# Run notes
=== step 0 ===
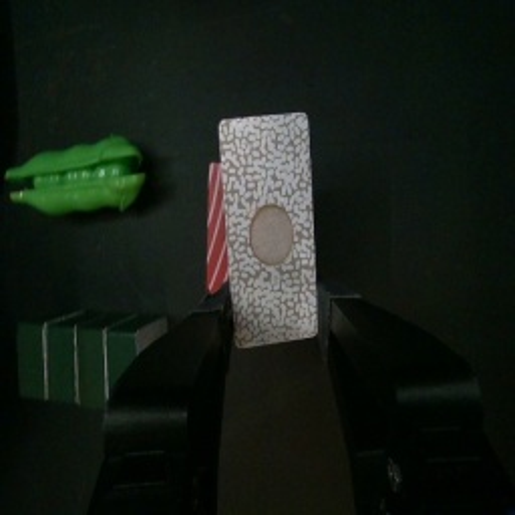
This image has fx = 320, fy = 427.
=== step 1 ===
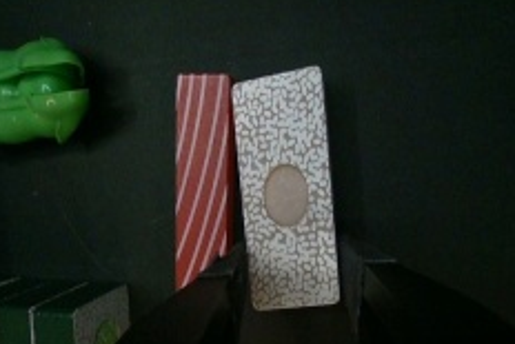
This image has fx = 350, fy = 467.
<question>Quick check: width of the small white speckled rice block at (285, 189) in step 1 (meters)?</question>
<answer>0.035 meters</answer>
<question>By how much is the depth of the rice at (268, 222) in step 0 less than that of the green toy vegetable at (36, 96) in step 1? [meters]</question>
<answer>0.021 meters</answer>
